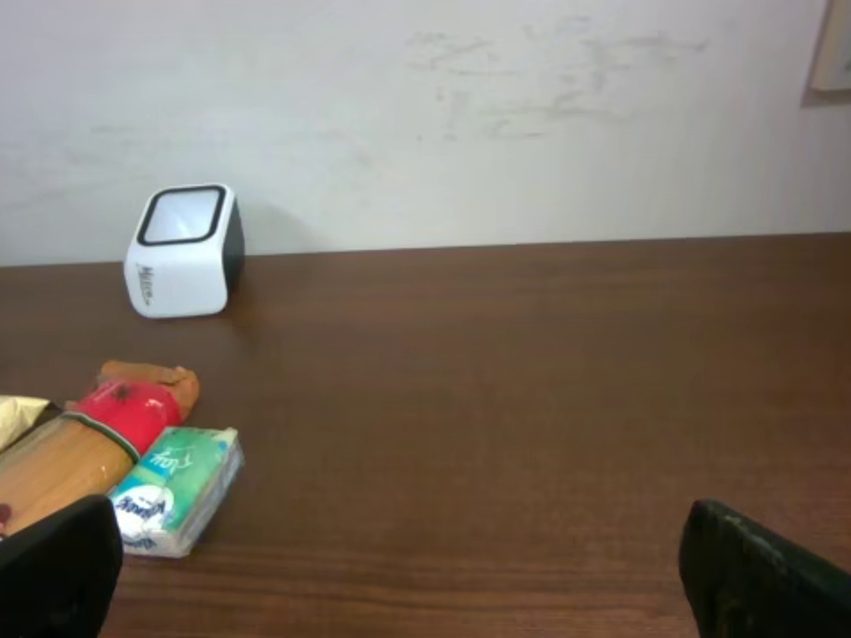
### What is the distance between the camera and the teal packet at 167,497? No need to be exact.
30 centimeters

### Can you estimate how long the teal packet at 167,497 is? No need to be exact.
8 centimeters

